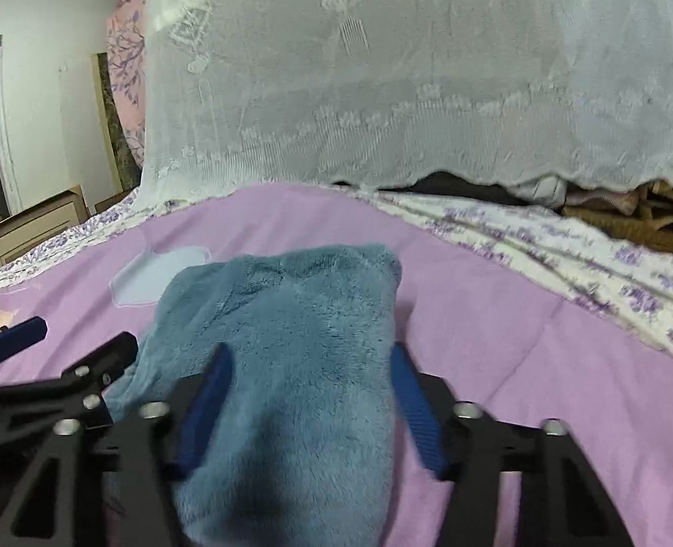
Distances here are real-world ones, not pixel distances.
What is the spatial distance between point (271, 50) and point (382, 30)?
0.262m

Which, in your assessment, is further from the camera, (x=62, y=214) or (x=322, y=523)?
(x=62, y=214)

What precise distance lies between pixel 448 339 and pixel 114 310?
40.5 centimetres

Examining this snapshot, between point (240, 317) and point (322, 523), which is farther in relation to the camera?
point (240, 317)

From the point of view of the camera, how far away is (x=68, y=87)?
906 millimetres

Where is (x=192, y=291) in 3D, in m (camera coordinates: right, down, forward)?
(-0.102, 0.013, 0.209)

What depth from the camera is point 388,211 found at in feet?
1.692

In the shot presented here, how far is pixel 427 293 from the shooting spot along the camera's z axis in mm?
333

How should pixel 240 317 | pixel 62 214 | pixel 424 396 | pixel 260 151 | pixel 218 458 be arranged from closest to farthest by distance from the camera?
pixel 424 396 → pixel 218 458 → pixel 240 317 → pixel 260 151 → pixel 62 214

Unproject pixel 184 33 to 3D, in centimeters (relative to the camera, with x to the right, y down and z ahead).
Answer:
(-41.4, -67.8, 62.6)

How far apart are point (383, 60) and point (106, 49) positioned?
1499 mm

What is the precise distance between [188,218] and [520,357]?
2.132ft

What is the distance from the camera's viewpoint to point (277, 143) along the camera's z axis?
70.4 centimetres

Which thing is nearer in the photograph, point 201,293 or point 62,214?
point 201,293

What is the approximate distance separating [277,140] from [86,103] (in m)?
1.232

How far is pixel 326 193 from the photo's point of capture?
1.901 feet

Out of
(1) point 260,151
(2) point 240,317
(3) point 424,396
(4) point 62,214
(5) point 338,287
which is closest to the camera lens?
(3) point 424,396

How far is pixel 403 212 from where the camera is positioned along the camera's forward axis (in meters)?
0.508

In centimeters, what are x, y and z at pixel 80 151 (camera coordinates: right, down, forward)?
(-124.0, -59.7, 108.6)

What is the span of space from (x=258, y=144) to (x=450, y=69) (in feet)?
1.588

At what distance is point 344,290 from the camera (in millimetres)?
225

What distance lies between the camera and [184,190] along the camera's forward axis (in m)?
0.811

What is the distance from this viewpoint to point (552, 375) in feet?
0.686
